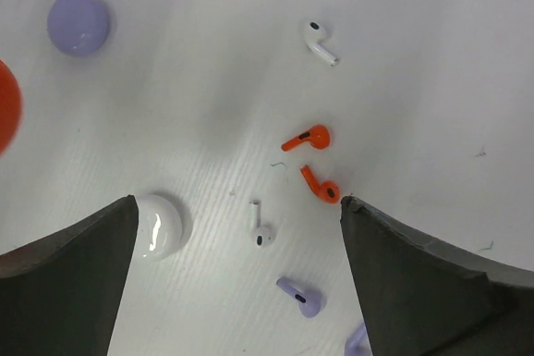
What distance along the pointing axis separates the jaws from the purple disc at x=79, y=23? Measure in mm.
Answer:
Looks like 175 mm.
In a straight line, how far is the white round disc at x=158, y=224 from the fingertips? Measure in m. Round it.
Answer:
Roughly 0.13 m.
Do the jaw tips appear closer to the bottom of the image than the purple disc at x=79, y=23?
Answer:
Yes.
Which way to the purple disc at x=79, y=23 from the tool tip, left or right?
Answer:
left
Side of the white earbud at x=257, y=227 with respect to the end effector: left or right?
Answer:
It's right for the white earbud at x=257, y=227.
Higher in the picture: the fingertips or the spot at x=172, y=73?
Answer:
In the picture, the spot at x=172, y=73 appears higher than the fingertips.
